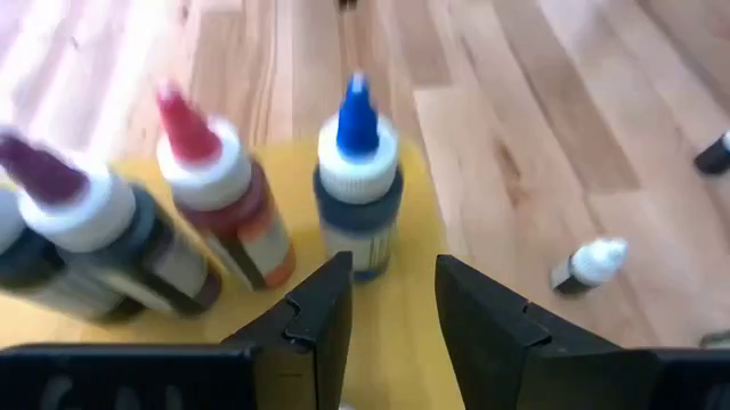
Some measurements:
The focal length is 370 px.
Should the TCP slide left or right to align with the white cap at (597, 261)? right
Along the gripper's forward direction, how far do the fingertips have left to the white cap at (597, 261) in inches? Number only. 2.0
